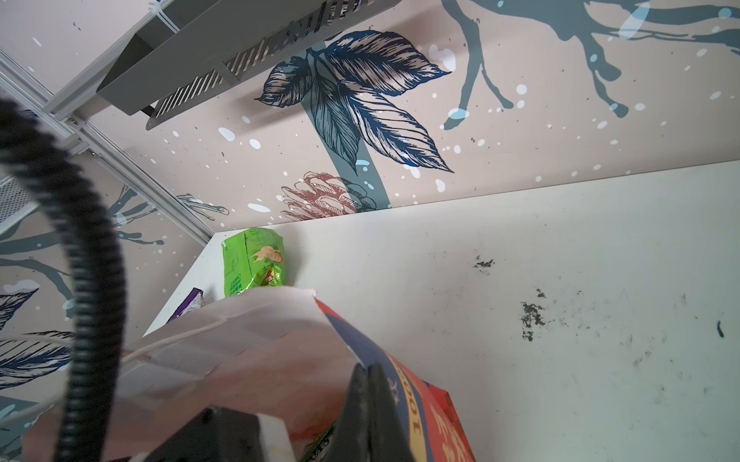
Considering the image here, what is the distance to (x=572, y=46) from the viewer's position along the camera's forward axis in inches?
12.44

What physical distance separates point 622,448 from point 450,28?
45.6 cm

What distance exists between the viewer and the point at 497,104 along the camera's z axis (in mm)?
384

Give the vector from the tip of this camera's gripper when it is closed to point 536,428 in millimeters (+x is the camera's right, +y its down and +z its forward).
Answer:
(171, 141, 168)

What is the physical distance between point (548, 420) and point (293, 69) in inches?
21.45

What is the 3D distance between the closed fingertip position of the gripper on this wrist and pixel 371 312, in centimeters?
33.6

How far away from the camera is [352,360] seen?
0.454ft

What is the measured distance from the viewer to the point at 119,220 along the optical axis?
0.666m

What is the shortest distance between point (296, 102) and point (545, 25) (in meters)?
0.372

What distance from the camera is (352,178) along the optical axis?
0.552 meters

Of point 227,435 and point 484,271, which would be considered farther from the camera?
point 484,271

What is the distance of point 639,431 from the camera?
235 mm

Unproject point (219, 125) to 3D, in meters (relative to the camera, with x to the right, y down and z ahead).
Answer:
(-0.308, -0.197, 0.536)

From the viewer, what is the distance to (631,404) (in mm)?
247

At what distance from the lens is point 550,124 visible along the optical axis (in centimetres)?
38.6

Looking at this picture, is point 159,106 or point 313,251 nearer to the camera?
point 159,106

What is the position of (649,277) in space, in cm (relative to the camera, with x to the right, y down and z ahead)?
(32.7, 5.5, 30.1)

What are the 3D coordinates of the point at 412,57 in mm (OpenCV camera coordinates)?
(62, -226, 368)

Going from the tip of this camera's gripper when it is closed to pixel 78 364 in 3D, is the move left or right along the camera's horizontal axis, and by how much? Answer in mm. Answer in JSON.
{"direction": "left", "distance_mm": 71}

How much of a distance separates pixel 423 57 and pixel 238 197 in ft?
1.819

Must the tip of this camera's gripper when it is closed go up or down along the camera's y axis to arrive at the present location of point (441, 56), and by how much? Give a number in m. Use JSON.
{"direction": "up", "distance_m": 0.272}

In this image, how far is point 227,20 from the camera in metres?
0.227

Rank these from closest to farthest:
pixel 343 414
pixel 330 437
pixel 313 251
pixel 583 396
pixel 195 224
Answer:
pixel 343 414, pixel 330 437, pixel 583 396, pixel 313 251, pixel 195 224

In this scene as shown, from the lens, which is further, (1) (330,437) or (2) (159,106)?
(2) (159,106)

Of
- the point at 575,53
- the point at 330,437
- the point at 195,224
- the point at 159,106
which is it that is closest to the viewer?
the point at 330,437

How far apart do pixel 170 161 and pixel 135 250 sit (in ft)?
0.822

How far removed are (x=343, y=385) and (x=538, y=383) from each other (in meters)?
0.252
